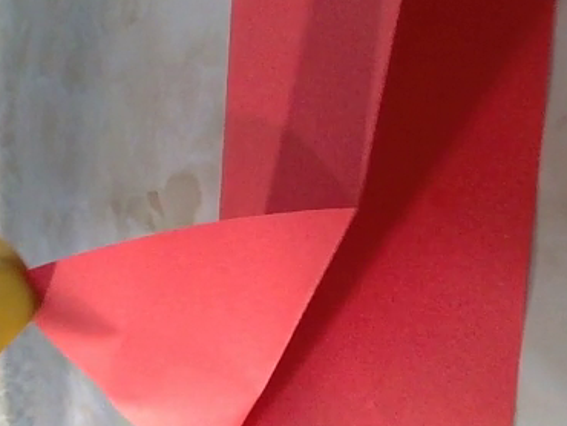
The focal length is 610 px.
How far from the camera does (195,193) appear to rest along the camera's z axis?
0.21 m

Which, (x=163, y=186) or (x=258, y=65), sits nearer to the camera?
(x=258, y=65)

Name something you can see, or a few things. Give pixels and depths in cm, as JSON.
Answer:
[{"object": "paper", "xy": [443, 262], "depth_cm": 12.5}]

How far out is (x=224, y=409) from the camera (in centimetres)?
15.7

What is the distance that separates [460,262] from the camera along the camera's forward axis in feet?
0.40

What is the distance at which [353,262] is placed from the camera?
142mm

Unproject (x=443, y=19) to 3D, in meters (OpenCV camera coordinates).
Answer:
(0.032, -0.039, 0.122)

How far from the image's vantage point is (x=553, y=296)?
0.11m

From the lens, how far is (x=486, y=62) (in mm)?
116

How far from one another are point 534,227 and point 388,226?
3.3cm

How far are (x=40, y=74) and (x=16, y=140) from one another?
64 millimetres

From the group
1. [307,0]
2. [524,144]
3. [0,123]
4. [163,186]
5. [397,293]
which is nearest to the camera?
[524,144]

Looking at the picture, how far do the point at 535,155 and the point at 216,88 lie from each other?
0.11 meters

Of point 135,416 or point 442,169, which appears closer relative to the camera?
point 442,169

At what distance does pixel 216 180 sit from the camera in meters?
0.20

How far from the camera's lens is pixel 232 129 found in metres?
0.19

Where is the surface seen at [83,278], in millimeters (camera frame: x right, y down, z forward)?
(-46, 15, 138)

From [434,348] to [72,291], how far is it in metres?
0.08
